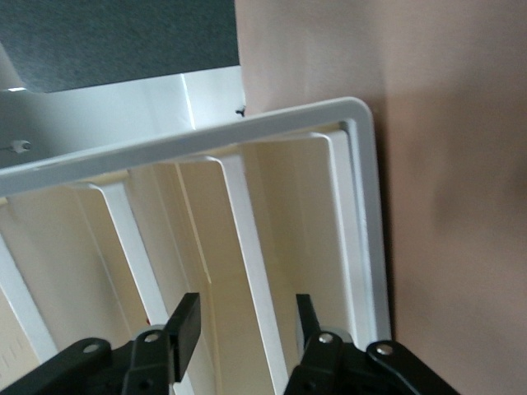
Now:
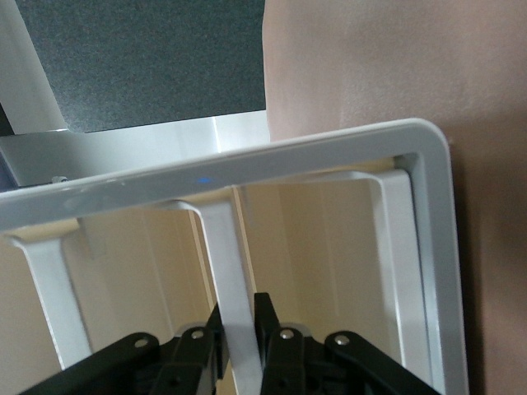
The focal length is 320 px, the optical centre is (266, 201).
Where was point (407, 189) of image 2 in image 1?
[347, 146]
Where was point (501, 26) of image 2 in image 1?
[398, 42]
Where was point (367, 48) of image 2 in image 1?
[325, 36]
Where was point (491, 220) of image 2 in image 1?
[397, 164]
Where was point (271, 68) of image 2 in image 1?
[244, 34]
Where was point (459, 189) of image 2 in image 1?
[381, 145]
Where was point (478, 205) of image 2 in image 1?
[391, 155]
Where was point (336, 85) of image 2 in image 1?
[302, 61]
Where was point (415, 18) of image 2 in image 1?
[355, 22]
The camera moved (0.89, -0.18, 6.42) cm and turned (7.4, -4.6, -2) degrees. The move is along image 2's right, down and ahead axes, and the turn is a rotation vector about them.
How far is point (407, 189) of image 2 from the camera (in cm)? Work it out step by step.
In image 1: (347, 146)
Lens distortion: small
Corrected for the turn = (347, 146) rotated by (-7.4, 4.6, 2) degrees = (375, 190)
Shift in x = 375 - 407 = -32 px
Pixels from centre = 375 - 266 = 109 px
Depth = (focal length * move right - pixels from centre * move ahead) / shift = (320 * 0.89 - 109 * 6.42) / (-32) = (284.8 - 699.78) / (-32) = -414.98 / (-32) = 13.0 cm
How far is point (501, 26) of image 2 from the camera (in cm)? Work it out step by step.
In image 1: (398, 42)
Lens distortion: small
Corrected for the turn = (398, 42) rotated by (-7.4, 4.6, 2) degrees = (426, 91)
Shift in x = 426 - 501 = -75 px
Pixels from centre = 426 - 266 = 160 px
Depth = (focal length * move right - pixels from centre * move ahead) / shift = (320 * 0.89 - 160 * 6.42) / (-75) = (284.8 - 1027.2) / (-75) = -742.4 / (-75) = 9.9 cm
